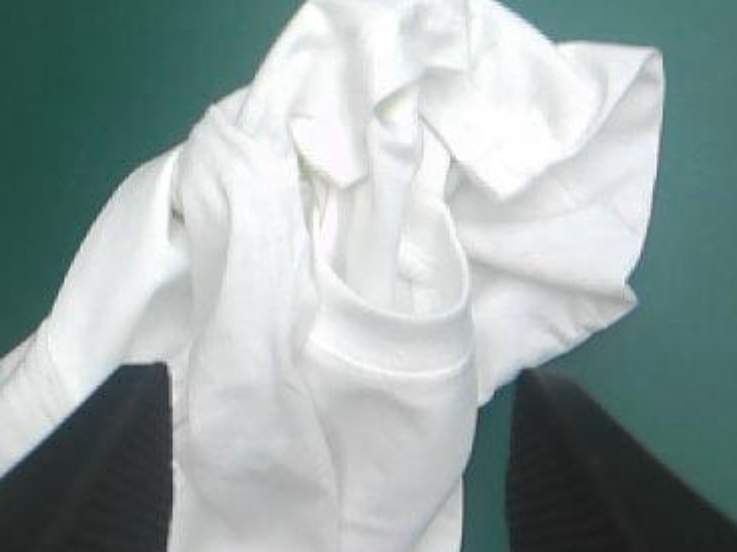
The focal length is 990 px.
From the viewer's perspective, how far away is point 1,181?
36.3 centimetres

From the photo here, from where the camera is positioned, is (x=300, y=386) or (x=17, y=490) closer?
(x=17, y=490)

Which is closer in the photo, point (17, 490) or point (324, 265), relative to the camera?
point (17, 490)

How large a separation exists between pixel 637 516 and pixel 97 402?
5.5 cm

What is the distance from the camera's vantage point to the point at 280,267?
0.321m

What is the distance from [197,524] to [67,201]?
0.124 m

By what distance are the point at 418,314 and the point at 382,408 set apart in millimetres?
33

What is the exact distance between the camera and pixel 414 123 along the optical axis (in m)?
0.319

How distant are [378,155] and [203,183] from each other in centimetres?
5.8

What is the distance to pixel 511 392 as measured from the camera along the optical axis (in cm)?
34.2

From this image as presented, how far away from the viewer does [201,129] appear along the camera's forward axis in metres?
0.320

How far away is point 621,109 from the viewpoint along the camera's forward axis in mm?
328

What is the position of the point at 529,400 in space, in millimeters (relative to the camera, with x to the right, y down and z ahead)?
(18, 14, 115)

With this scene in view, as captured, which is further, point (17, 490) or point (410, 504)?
point (410, 504)

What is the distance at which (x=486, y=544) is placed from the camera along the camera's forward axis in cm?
34.3

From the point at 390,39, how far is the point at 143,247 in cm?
11.4

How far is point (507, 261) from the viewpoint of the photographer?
32.6 centimetres

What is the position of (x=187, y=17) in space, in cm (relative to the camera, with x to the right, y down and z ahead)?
(-6.7, -9.6, 35.8)

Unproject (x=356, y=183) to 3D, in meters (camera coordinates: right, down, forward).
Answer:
(-0.004, -0.031, 0.330)

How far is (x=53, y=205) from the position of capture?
361 mm
